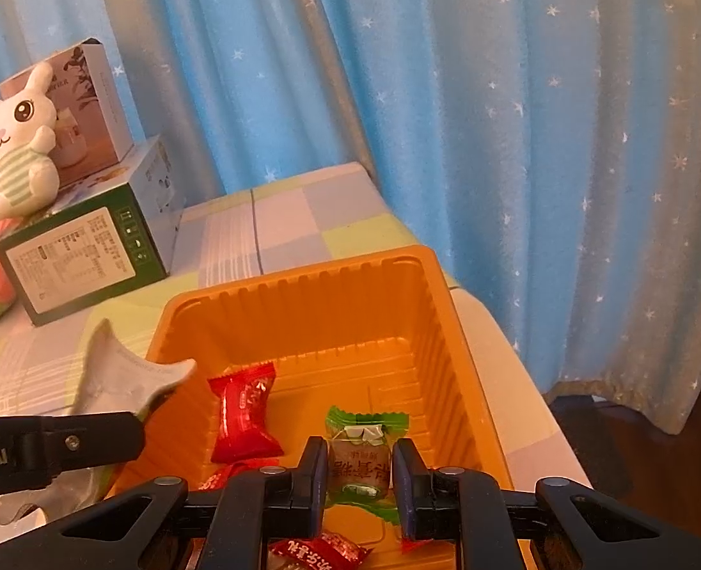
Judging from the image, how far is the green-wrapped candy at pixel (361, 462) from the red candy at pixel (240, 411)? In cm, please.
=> The distance is about 19.2 cm.
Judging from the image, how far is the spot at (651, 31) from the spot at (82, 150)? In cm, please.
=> The distance is about 89.3 cm.
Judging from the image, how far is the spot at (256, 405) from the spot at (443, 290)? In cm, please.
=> The distance is about 14.7 cm.
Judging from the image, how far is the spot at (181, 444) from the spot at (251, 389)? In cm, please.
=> The distance is about 6.2 cm.
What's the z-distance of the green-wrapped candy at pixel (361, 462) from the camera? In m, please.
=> Close to 0.131 m.
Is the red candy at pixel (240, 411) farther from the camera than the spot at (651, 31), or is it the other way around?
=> That's the spot at (651, 31).
